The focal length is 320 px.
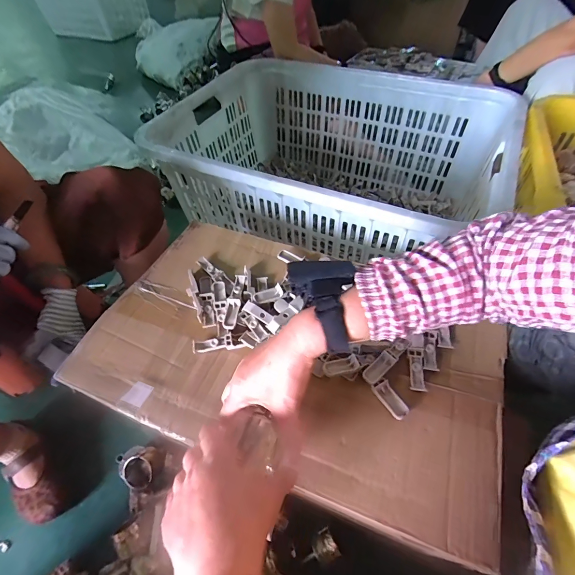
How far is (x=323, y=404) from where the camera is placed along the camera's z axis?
41.9cm

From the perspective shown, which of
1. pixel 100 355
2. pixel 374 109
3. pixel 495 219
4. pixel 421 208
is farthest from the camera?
pixel 421 208

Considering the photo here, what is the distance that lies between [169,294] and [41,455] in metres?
0.485

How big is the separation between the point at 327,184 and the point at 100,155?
0.890 metres

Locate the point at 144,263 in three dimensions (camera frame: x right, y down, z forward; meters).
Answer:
(-0.300, -0.051, 0.662)

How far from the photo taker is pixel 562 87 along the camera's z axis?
2.546 ft

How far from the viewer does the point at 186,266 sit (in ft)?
1.873

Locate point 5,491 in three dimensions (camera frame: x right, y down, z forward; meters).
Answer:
(-0.605, 0.436, 0.679)

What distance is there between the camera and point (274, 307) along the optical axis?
504 millimetres

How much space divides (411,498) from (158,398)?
333 mm

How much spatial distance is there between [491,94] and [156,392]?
0.954 m

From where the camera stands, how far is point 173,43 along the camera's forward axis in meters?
1.580

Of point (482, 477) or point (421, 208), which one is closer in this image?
point (482, 477)

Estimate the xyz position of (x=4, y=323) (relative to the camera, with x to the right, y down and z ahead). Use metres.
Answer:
(-0.518, 0.065, 0.579)

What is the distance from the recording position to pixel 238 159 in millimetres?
1078

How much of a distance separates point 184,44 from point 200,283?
1618 mm

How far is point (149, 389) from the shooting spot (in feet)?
1.441

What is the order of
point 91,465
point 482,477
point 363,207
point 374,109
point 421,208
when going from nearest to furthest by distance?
1. point 482,477
2. point 363,207
3. point 91,465
4. point 374,109
5. point 421,208

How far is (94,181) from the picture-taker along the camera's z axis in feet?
1.742

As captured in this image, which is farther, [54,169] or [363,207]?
[54,169]

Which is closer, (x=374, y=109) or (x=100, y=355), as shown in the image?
(x=100, y=355)

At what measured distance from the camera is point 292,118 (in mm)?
1055

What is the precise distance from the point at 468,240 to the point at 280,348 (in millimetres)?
209
